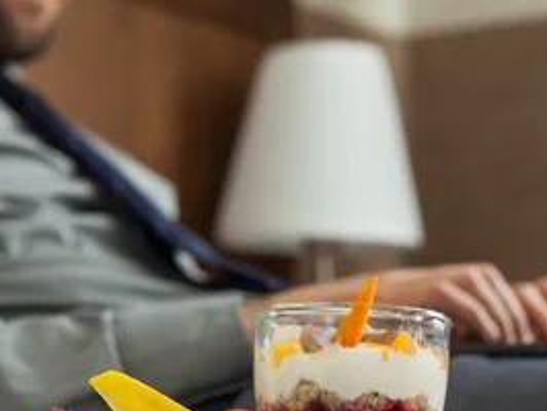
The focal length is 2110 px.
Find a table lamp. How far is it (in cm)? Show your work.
Pixel: (321, 159)
Edge pixels: (307, 270), (338, 42)
Apparent size = √((338 − 307)² + (270 − 42)²) = 230 px
True size ≈ 29.8 cm
Distance from the camera = focal length × true size ÷ apparent size = 2110 × 29.8 ÷ 230 = 273.4 cm
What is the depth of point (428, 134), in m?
3.246
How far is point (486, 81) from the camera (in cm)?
317.0
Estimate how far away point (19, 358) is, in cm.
152.6
